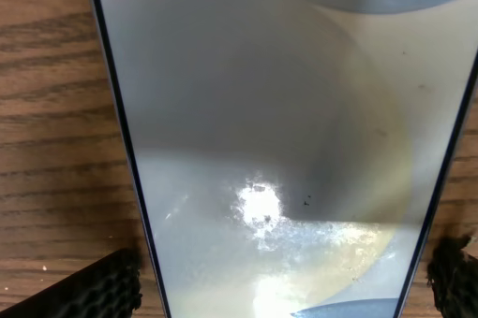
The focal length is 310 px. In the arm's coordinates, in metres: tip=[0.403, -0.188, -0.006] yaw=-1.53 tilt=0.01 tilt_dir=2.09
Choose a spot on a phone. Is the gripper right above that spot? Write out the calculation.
Phone: at (292, 91)
Going straight down, the gripper lands at: (273, 265)
Offset right in the image ≈ 0.004 m
Offset up in the image ≈ 0.057 m
Image right, in the arm's axes = (cos(yaw), sin(yaw)) = (cos(-1.53), sin(-1.53)) = (0.041, -0.999)
Image up, in the arm's axes = (-sin(yaw), cos(yaw)) = (0.999, 0.041)
Move = offset right × image right + offset up × image up = 0.004 × (0.041, -0.999) + 0.057 × (0.999, 0.041) = (0.057, -0.002) m
New position = tip + move = (0.403, -0.188) + (0.057, -0.002) = (0.460, -0.190) m
Distance to move = √(0.057² + (-0.002)²) = 0.057 m
Lined up (within 0.02 m)? 0.057 ≥ 0.02, so no
